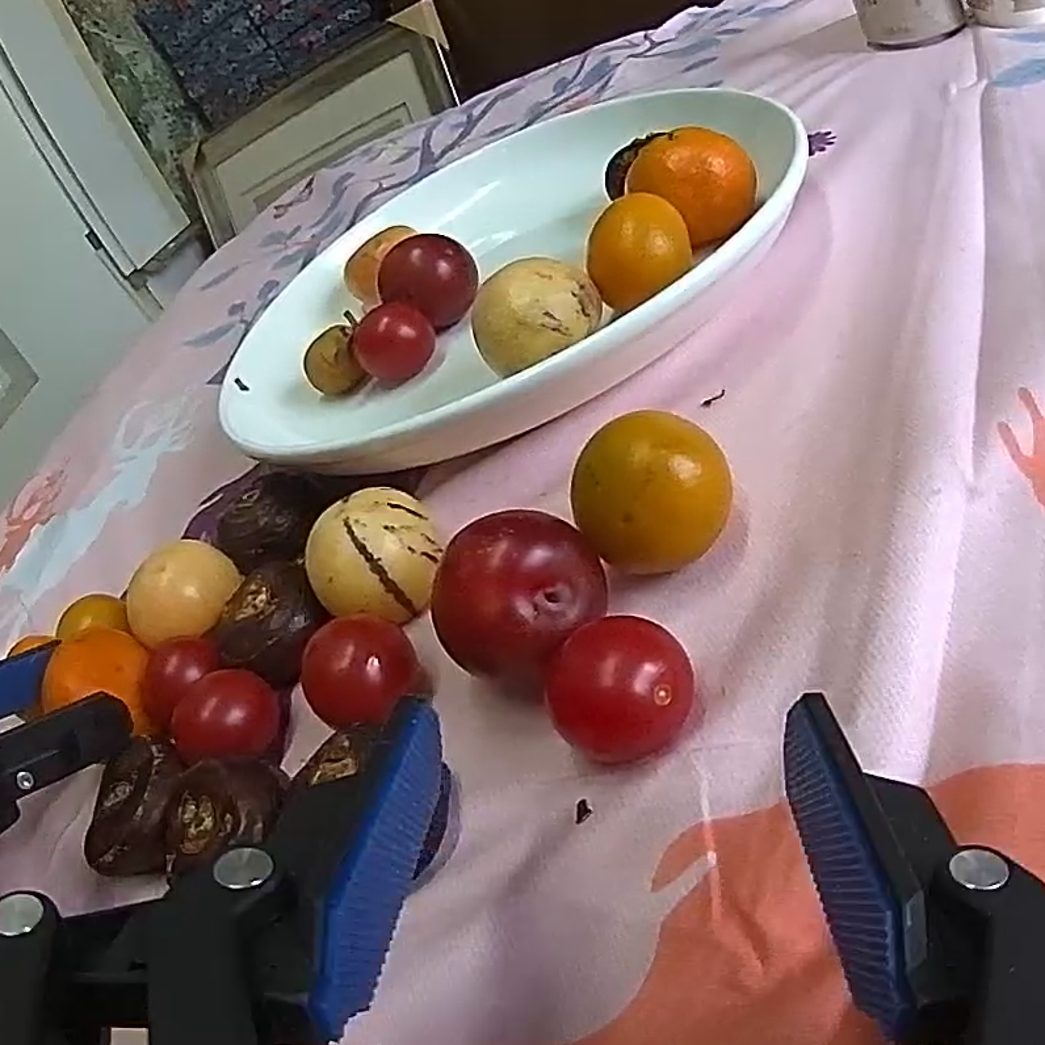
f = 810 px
How far does the white oval plate lie from the point of view of this shot (cm)?
Answer:
Approx. 39.0 cm.
How wide does the red tomato @ (621, 689) measure (cm)?
Answer:
Approx. 2.8 cm.
